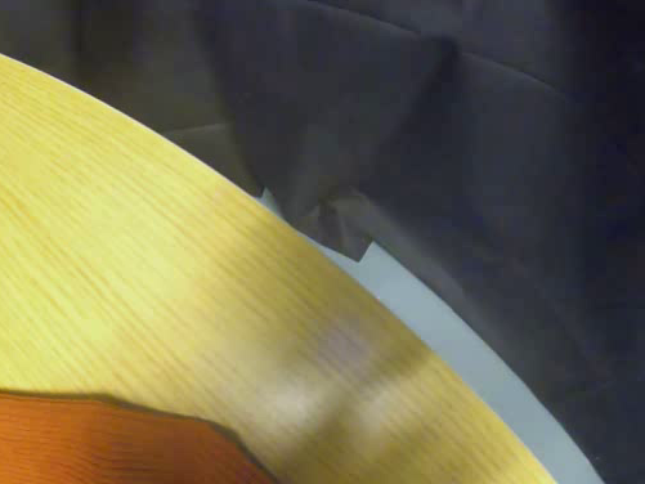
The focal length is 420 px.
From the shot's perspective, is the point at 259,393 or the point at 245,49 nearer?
the point at 259,393

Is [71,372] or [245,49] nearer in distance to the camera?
[71,372]

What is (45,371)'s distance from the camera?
130 mm

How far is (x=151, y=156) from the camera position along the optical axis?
0.165 meters

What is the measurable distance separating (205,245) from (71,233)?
0.059 m

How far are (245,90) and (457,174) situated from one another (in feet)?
1.222

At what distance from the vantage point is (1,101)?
17.7 centimetres

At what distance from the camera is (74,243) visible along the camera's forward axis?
14.9 cm

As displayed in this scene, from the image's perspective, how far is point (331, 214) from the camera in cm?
97.7

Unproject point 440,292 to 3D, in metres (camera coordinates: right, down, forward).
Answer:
(0.298, 0.126, 1.001)

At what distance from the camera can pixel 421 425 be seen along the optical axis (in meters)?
0.136

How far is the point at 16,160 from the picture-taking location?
0.532ft

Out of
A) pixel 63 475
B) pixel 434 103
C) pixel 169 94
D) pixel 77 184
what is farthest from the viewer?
pixel 169 94

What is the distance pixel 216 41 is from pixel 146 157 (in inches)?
20.39

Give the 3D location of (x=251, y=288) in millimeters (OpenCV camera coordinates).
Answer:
(-26, 19, 148)

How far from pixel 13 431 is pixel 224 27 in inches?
24.25

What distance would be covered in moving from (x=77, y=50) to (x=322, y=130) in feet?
1.313

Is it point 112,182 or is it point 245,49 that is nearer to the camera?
point 112,182

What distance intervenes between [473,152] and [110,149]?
0.526 metres

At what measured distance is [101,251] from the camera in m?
0.148

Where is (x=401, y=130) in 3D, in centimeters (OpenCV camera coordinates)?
(12.9, -19.6, 61.5)

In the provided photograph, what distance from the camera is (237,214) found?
0.158m

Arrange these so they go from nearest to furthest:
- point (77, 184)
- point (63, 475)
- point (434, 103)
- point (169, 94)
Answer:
1. point (63, 475)
2. point (77, 184)
3. point (434, 103)
4. point (169, 94)
